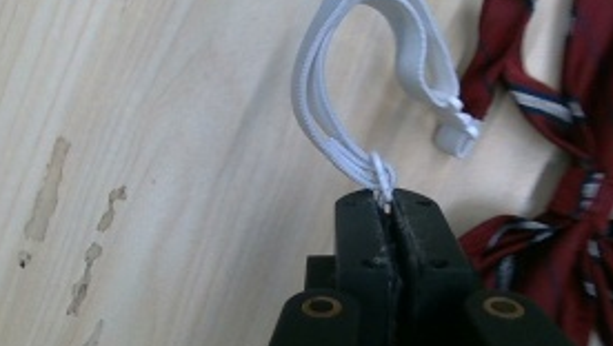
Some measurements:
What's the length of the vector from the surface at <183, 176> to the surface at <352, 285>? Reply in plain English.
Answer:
Measured in 3D, the distance from the surface at <183, 176> to the surface at <352, 285> is 4.1 inches.
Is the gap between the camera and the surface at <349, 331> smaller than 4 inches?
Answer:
yes
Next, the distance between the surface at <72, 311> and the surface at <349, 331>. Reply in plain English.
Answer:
The distance of the surface at <72, 311> from the surface at <349, 331> is about 5.8 inches.
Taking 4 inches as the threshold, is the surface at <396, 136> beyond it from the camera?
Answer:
yes
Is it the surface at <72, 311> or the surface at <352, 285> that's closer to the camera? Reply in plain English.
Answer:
When the surface at <72, 311> and the surface at <352, 285> are compared by distance to the camera, the closer is the surface at <352, 285>.
